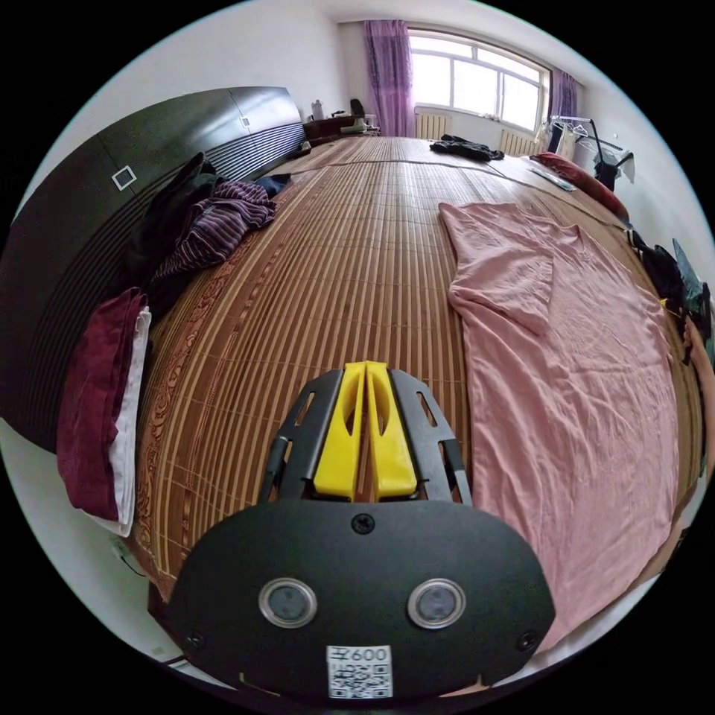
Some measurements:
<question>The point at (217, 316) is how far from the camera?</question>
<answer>291 millimetres</answer>
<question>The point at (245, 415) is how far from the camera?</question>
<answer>218 millimetres</answer>
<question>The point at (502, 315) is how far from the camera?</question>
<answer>238 millimetres</answer>
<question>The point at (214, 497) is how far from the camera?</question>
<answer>176 millimetres</answer>
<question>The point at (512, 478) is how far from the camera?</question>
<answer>161 millimetres</answer>
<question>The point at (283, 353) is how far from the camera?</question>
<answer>250 millimetres</answer>
